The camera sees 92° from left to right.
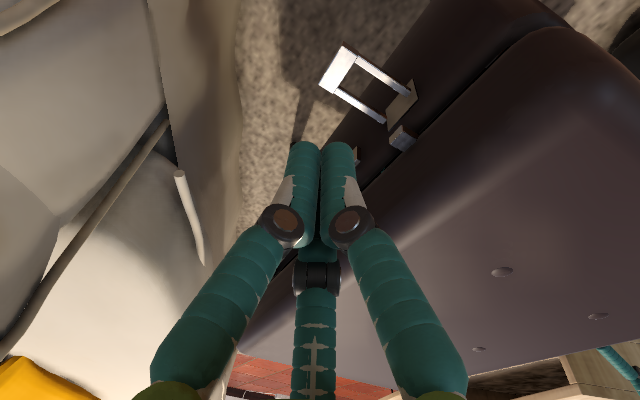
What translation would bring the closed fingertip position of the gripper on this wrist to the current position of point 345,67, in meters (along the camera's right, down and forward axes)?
(0.018, -0.085, 0.092)

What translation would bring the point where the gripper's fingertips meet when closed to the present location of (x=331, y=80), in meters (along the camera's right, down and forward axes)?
(0.008, -0.079, 0.100)

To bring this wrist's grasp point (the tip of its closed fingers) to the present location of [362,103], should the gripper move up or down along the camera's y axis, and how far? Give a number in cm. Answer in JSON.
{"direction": "up", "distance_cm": 6.5}

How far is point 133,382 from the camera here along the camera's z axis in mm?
701

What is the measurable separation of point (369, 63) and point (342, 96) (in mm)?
32

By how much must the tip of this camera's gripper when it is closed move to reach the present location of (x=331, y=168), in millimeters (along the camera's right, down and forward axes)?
(4, -1, -14)

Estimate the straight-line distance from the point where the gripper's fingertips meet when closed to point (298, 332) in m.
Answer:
0.061

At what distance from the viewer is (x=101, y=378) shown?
70.7cm

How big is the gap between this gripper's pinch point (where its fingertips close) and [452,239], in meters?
0.114

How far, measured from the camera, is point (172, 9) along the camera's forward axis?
1.006 feet

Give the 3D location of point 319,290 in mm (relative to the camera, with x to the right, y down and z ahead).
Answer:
(0, 30, 104)

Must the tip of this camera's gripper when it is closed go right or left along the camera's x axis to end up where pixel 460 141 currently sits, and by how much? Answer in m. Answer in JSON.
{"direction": "right", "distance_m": 0.077}

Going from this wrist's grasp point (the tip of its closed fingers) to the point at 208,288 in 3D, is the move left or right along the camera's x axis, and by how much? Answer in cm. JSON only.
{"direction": "left", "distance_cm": 2.6}

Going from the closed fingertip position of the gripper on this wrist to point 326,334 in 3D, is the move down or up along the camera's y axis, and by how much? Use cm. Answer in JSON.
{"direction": "down", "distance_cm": 5.3}

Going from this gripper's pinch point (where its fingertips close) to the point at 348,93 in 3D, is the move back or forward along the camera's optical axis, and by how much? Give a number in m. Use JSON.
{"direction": "forward", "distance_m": 0.109}

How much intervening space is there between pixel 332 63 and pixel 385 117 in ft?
0.197

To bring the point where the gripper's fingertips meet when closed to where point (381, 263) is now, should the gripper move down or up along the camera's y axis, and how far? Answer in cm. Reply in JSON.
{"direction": "down", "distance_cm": 2.6}

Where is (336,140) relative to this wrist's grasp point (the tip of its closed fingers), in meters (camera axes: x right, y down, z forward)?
(0.019, -0.060, 0.239)

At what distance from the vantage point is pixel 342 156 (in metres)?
0.121

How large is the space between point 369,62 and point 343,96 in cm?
3.2
